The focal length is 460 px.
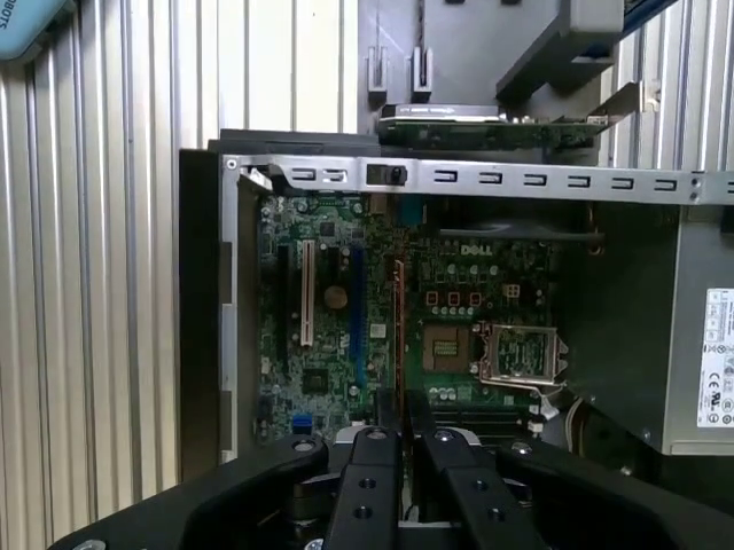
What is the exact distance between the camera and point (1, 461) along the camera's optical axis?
1.317 ft

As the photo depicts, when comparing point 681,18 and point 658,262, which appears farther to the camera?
point 681,18

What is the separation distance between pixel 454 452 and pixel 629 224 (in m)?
0.242

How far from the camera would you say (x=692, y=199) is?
22.4cm

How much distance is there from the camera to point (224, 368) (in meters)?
0.230

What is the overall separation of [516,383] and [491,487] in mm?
312

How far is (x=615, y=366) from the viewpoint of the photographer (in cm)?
29.8

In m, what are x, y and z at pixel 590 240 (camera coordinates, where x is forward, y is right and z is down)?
(0.240, 0.118, -0.021)

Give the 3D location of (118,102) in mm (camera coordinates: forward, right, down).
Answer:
(375, -209, -149)

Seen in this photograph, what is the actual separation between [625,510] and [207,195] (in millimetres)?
204

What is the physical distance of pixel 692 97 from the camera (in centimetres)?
39.0

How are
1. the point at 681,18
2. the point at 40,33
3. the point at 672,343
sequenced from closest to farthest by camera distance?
the point at 672,343, the point at 40,33, the point at 681,18

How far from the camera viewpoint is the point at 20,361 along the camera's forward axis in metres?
0.395

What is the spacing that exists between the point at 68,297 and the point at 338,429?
0.856 ft

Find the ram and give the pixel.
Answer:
[398, 327]

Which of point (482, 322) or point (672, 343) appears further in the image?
point (482, 322)

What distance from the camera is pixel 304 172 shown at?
8.57 inches

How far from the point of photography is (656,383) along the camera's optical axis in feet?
0.844
